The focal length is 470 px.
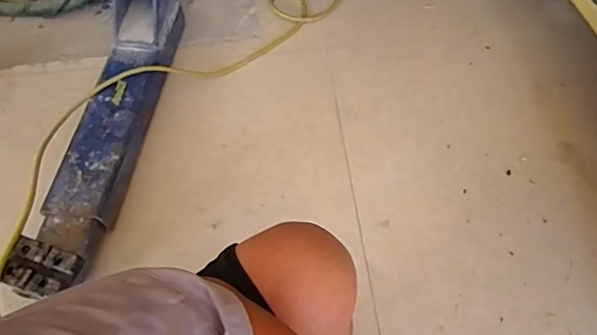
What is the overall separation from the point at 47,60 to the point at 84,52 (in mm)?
93

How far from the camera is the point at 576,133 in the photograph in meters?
1.07

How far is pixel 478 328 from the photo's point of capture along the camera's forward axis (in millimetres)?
863

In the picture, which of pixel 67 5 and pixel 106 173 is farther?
pixel 67 5

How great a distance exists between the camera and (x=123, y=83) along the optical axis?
105.6 cm

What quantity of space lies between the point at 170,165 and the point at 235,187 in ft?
0.49

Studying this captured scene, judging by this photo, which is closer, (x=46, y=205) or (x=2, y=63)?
(x=46, y=205)

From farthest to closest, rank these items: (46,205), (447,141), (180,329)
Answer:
(447,141), (46,205), (180,329)

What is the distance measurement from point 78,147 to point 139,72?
22.0cm

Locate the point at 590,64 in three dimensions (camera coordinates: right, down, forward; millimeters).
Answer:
(734, -259, 1142)

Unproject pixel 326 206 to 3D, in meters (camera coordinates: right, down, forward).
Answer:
(0.062, 0.083, 0.992)

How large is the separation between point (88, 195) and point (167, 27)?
450 millimetres

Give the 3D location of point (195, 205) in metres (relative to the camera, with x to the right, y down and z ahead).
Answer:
(-0.212, 0.079, 0.994)

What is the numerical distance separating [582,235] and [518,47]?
51.3cm

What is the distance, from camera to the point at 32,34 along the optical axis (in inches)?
49.69

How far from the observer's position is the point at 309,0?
128.8 cm

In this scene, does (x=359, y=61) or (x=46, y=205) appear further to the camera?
(x=359, y=61)

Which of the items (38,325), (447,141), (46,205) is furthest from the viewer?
(447,141)

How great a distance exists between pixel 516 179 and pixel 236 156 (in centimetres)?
62.0

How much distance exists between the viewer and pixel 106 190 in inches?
36.88

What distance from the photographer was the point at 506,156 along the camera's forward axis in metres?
1.04

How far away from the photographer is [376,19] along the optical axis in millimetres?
1234

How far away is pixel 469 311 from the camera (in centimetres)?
87.7
